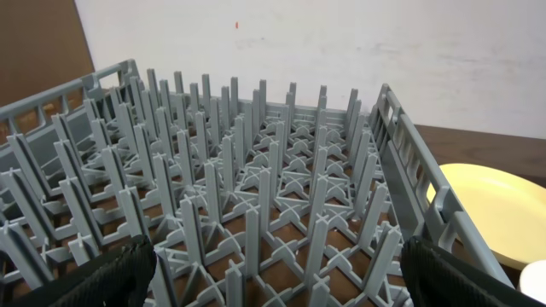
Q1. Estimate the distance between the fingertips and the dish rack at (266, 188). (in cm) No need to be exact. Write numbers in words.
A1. seventeen centimetres

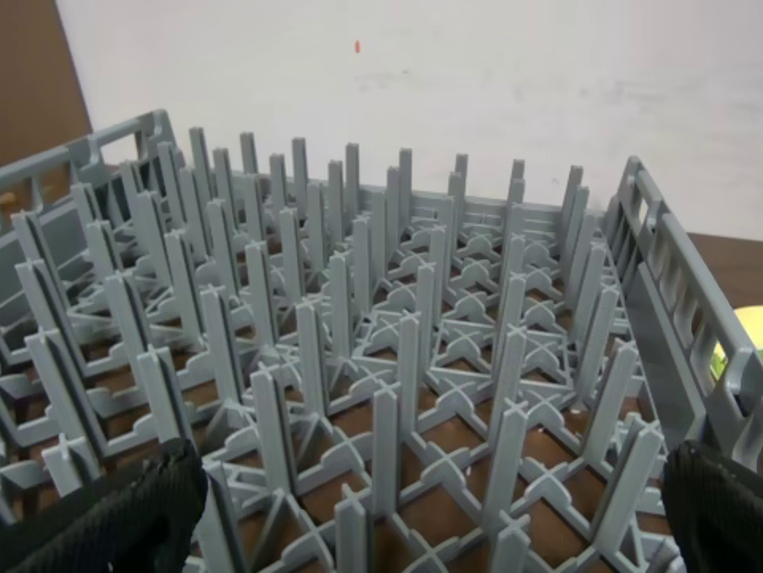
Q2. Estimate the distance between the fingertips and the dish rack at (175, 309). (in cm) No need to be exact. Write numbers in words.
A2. thirty-four centimetres

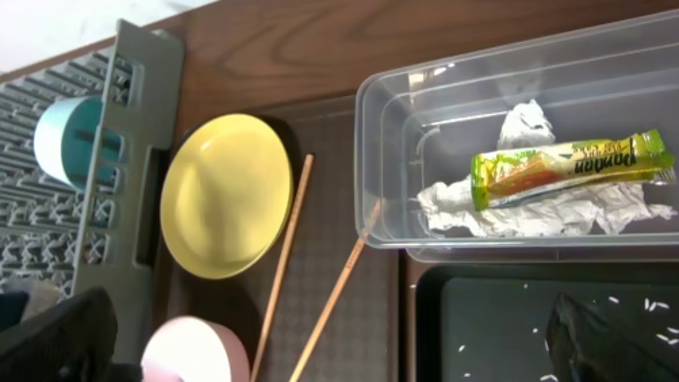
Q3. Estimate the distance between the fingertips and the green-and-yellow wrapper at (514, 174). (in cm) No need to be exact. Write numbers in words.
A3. twenty-eight centimetres

